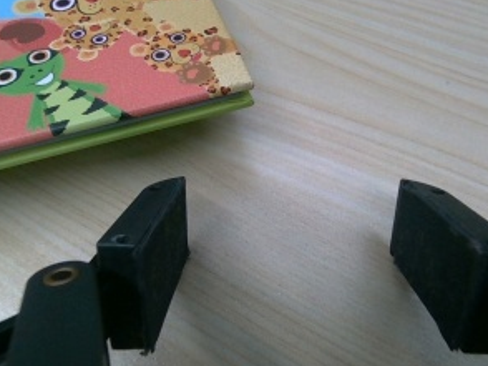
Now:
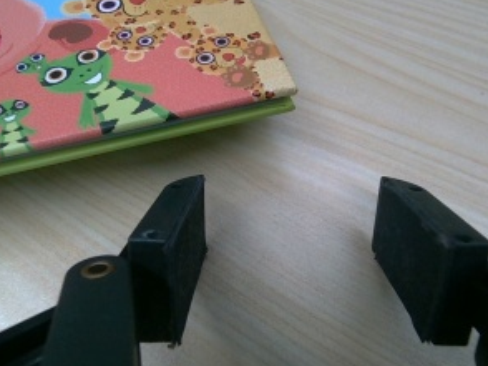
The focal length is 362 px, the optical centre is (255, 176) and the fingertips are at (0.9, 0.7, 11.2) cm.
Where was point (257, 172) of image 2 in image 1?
[221, 169]
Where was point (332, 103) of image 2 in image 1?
[297, 97]
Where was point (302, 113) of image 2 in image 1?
[266, 108]
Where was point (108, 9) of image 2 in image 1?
[62, 7]
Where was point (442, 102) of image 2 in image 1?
[408, 92]
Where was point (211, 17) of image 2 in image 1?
[168, 13]
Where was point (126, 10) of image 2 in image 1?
[81, 8]
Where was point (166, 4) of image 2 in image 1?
[122, 0]
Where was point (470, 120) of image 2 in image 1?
[436, 110]
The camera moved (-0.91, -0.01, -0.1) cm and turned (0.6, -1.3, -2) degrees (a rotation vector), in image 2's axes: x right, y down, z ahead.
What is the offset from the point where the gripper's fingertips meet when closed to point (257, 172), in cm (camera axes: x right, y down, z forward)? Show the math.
Match in image 1: (221, 169)
Lens distortion: small
With the camera's turn undone = (221, 169) rotated by (-0.6, 1.3, 2) degrees = (229, 172)
Disparity in x = 229 - 257 = -28 px
Pixels from centre = 229 - 255 = -26 px
Depth = (focal length × move right - pixels from centre × move ahead) / disparity = (362 × (-0.91) - (-26) × (-0.1)) / (-28) = (-329.42 - 2.6) / (-28) = -332.02 / (-28) = 11.9 cm
Right of the camera = (x - centre x) × depth / focal length = (257 - 255) × 11.9 / 362 = 0.1 cm
Down from the camera = (y - centre y) × depth / focal length = (172 - 176) × 11.9 / 362 = -0.1 cm
Offset = (right, down, depth) - fingertips = (0.1, -0.1, 11.9) - (0.9, 0.7, 11.2) = (-0.8, -0.8, 0.7) cm
Between the fingers? maybe
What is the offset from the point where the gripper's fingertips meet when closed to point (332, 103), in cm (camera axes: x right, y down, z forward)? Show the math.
Match in image 1: (297, 97)
Lens distortion: small
With the camera's turn undone = (297, 97) rotated by (-0.6, 1.3, 2) degrees = (308, 102)
Disparity in x = 308 - 332 = -24 px
Pixels from centre = 308 - 255 = 53 px
Depth = (focal length × move right - pixels from centre × move ahead) / disparity = (362 × (-0.91) - 53 × (-0.1)) / (-24) = (-329.42 - (-5.3)) / (-24) = -324.12 / (-24) = 13.5 cm
Right of the camera = (x - centre x) × depth / focal length = (332 - 255) × 13.5 / 362 = 2.9 cm
Down from the camera = (y - centre y) × depth / focal length = (103 - 176) × 13.5 / 362 = -2.7 cm
Offset = (right, down, depth) - fingertips = (2.9, -2.7, 13.5) - (0.9, 0.7, 11.2) = (2.0, -3.4, 2.3) cm
Between the fingers? no
